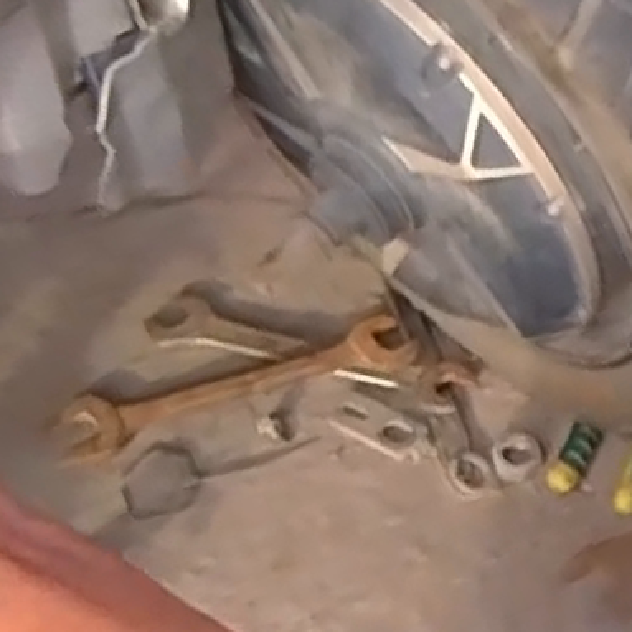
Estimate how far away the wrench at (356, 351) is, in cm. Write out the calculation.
Opposite edges: (57, 436), (407, 334)
True span across the view: about 20.2 cm
Apparent span = sqrt((407 - 57)^2 + (436 - 334)^2) = 365 px
Focal length: about 1160 px
Depth = focal length * true span / apparent span = 1160 * 20.2 / 365 = 64.2 cm
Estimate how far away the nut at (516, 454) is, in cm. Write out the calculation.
Opposite edges: (490, 457), (543, 457)
True span across the view: about 2.8 cm
Apparent span = 543 - 490 = 53 px
Depth = focal length * true span / apparent span = 1160 * 2.8 / 53 = 61.3 cm
